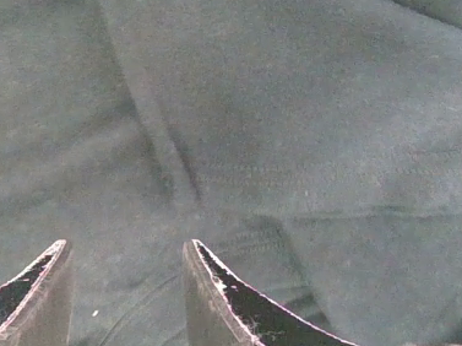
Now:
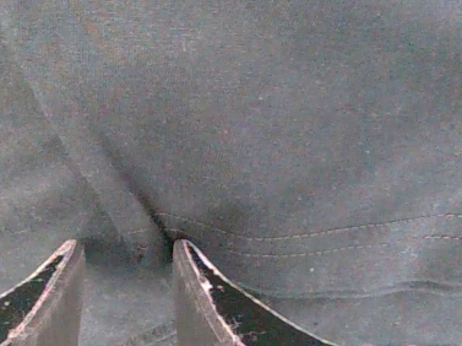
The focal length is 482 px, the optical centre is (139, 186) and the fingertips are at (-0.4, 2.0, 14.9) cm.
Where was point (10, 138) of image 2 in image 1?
[91, 103]
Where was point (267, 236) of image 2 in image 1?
[274, 167]
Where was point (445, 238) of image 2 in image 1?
[399, 171]
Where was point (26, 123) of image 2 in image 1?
[104, 92]
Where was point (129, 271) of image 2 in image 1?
[172, 207]
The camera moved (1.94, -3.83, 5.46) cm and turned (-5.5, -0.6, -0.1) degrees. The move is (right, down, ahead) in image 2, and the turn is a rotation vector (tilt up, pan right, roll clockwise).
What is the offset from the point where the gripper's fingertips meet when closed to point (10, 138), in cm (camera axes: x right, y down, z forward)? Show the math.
Same point in image 1: (91, 103)
Lens distortion: small
With the camera's turn undone = (91, 103) rotated by (5.5, 0.6, 0.1) degrees = (95, 54)
Parallax in x = 95 - 10 = 85 px
Pixels from centre = 95 - 139 = -44 px
Depth = (focal length · move right - pixels from centre · move ahead) / parallax = (482 · 1.94 - (-44) · 5.46) / 85 = (935.08 - (-240.24)) / 85 = 1175.32 / 85 = 13.8 cm
Right of the camera = (x - centre x) · depth / focal length = (10 - 139) · 13.8 / 482 = -3.7 cm
Down from the camera = (y - centre y) · depth / focal length = (138 - 186) · 13.8 / 482 = -1.4 cm
Offset = (right, down, depth) - fingertips = (-3.7, -1.4, 13.8) - (-0.4, 2.0, 14.9) = (-3.3, -3.4, -1.1) cm
Between the fingers? no
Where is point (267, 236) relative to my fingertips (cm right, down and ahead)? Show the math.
Same point in image 1: (274, 167)
Lens distortion: small
With the camera's turn undone = (274, 167) rotated by (5.5, 0.6, 0.1) degrees = (281, 120)
Parallax in y = 120 - 236 = -116 px
Pixels from centre = 120 - 186 = -66 px
Depth = (focal length · move down - pixels from centre · move ahead) / parallax = (482 · (-3.83) - (-66) · 5.46) / (-116) = (-1846.06 - (-360.36)) / (-116) = -1485.7 / (-116) = 12.8 cm
Right of the camera = (x - centre x) · depth / focal length = (267 - 139) · 12.8 / 482 = 3.4 cm
Down from the camera = (y - centre y) · depth / focal length = (236 - 186) · 12.8 / 482 = 1.3 cm
Offset = (right, down, depth) - fingertips = (3.4, 1.3, 12.8) - (-0.4, 2.0, 14.9) = (3.8, -0.7, -2.1) cm
Between the fingers? no
